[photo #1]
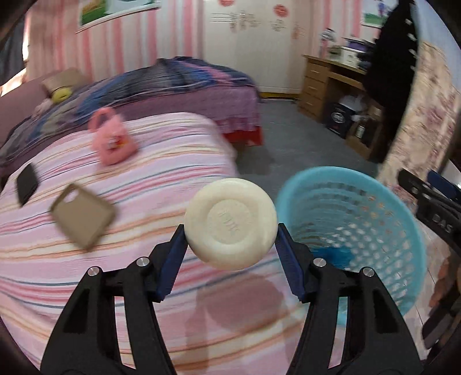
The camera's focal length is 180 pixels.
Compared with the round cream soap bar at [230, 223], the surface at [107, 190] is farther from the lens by 115 millimeters.
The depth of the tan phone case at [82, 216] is 178 millimeters.
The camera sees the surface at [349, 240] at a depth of 302 millimeters.
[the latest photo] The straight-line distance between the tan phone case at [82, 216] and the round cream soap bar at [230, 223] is 219 millimeters.
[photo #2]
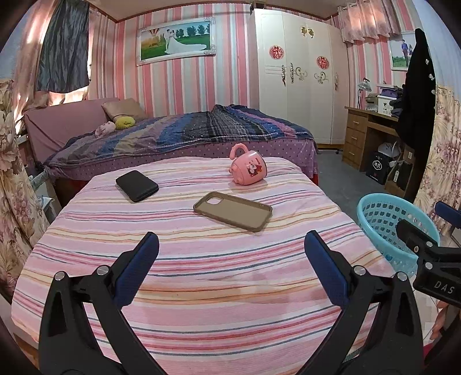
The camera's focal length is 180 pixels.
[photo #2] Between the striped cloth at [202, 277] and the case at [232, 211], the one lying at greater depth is the case.
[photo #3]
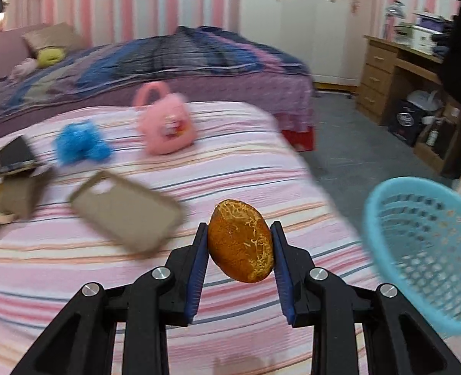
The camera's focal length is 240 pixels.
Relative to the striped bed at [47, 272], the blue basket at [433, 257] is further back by 119 millimeters.
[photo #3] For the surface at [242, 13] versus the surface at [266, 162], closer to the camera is the surface at [266, 162].
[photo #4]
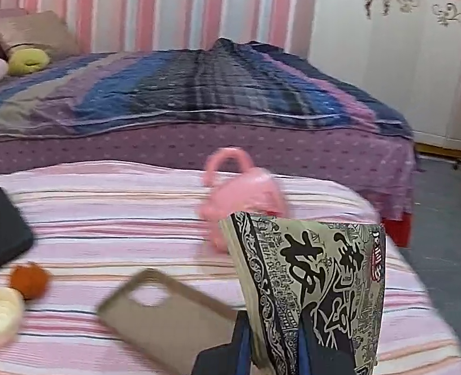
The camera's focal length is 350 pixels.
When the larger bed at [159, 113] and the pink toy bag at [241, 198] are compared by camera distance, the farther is the larger bed.
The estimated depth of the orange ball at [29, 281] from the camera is 270 millimeters.
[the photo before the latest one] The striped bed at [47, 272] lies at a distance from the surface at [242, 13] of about 2301 millimeters.
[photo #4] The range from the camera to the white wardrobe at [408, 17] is 1995 millimeters.
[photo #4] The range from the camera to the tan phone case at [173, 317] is 266 millimeters.
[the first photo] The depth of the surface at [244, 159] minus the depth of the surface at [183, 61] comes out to -592 millimeters.
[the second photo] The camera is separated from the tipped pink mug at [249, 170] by 417 millimeters.
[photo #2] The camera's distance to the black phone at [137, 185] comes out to 430 millimeters.
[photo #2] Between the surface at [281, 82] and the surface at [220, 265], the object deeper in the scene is the surface at [281, 82].
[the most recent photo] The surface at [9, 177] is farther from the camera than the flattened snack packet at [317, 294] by 343 millimeters.
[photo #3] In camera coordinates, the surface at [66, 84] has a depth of 746 millimeters.
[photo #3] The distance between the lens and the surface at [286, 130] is 988 millimeters.
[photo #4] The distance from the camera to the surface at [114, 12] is 2494 millimeters.
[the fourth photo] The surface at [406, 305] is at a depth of 272 millimeters.
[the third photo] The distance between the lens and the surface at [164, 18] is 2102 millimeters.
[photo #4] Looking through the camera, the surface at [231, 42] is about 2580 millimeters away.
